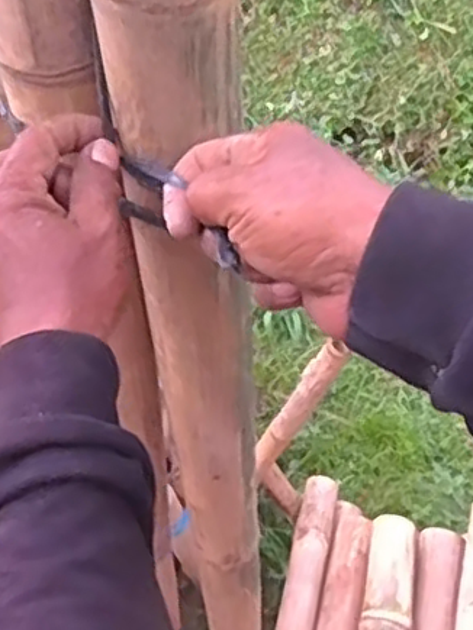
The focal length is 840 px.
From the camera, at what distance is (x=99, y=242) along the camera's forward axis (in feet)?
1.27

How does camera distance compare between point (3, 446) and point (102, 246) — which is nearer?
point (3, 446)

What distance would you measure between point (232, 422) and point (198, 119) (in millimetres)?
307

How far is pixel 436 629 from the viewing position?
144.2 cm

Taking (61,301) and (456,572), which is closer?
(61,301)

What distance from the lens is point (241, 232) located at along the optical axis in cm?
34.0

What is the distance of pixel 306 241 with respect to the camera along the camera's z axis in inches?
12.75

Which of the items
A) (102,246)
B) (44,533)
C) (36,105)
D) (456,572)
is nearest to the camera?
(44,533)

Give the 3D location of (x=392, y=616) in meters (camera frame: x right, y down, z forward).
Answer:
(0.267, 0.517, 1.432)

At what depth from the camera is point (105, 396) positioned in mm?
369

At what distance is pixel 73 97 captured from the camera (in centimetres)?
44.3

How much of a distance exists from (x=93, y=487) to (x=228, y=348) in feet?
0.86

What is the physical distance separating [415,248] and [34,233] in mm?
171

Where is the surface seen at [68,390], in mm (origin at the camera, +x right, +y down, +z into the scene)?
(-71, 32, 355)

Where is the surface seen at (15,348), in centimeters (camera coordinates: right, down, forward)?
(-9.4, 1.4, 35.9)

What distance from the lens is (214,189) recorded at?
0.35 meters

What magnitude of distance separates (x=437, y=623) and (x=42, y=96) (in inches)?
50.31

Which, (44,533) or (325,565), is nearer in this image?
(44,533)

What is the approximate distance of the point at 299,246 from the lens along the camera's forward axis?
32.6cm

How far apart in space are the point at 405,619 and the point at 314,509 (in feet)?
1.04

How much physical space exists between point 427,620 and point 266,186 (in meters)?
1.30

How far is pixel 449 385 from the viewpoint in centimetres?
32.1

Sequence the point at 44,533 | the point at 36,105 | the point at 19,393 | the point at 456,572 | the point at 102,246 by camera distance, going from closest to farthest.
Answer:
the point at 44,533 → the point at 19,393 → the point at 102,246 → the point at 36,105 → the point at 456,572
